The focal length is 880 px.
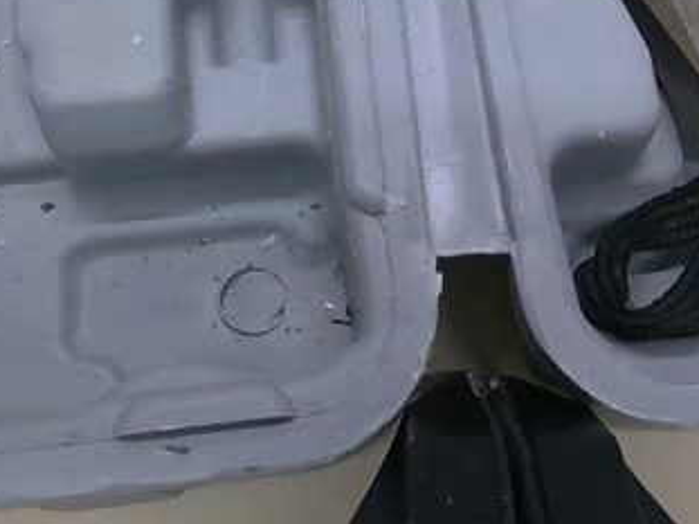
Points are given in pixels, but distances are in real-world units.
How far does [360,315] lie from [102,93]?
3.6cm

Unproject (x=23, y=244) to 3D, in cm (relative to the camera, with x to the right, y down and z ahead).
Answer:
(-3.7, -0.2, 10.3)

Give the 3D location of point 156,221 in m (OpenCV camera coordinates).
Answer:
(-0.022, -0.004, 0.104)

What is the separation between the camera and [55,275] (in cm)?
10.2

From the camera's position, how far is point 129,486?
0.247 feet

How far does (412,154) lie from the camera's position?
0.286 ft

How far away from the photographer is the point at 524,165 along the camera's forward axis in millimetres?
86

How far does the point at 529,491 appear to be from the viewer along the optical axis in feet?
0.24

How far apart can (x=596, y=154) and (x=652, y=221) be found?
0.036 feet

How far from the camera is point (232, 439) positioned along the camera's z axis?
2.98 inches

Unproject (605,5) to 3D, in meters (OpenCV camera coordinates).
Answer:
(0.028, -0.028, 0.096)

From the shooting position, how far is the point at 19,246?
0.10 metres

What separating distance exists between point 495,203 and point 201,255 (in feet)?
0.12

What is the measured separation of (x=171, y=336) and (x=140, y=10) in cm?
3.5

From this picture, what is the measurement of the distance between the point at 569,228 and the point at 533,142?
13 mm

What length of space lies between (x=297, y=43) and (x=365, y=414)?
0.05 metres

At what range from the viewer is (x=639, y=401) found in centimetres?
7.5

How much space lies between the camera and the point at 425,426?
8.3 cm
